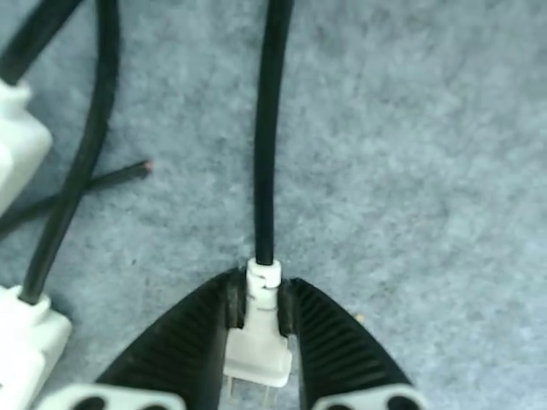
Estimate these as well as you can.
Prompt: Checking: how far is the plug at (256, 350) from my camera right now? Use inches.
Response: 4.4 in

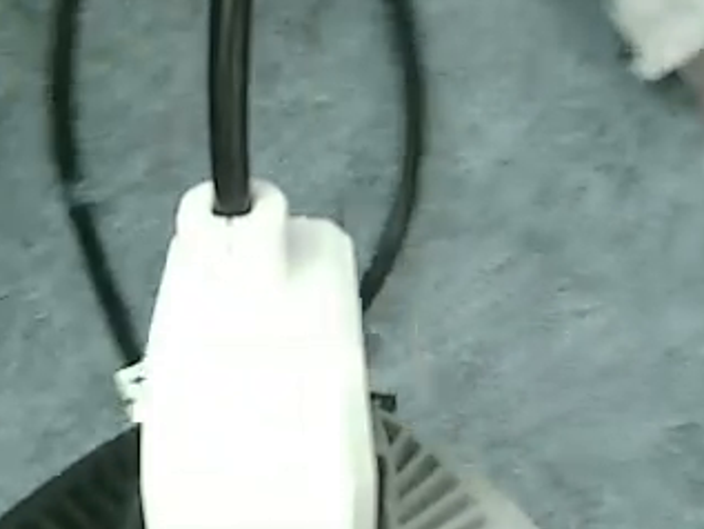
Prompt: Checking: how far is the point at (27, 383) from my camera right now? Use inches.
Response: 8.2 in

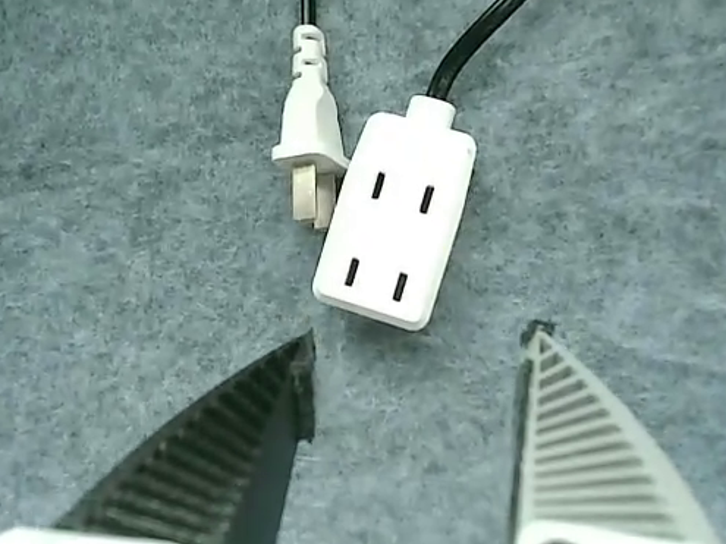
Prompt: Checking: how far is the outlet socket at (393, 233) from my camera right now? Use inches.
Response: 6.2 in

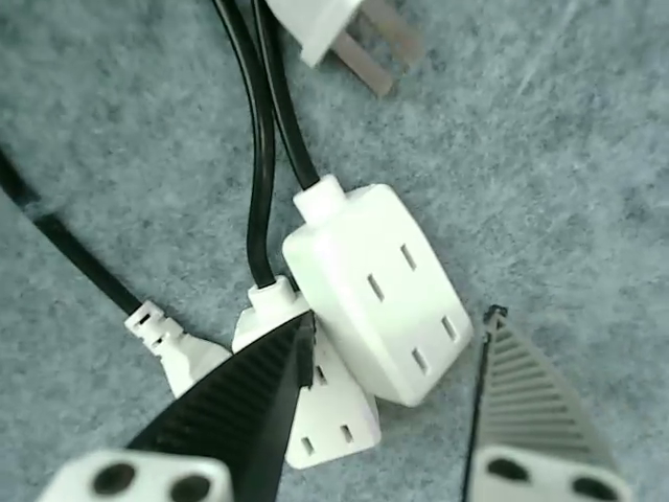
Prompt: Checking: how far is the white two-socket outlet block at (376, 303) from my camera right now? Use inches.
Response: 4.1 in

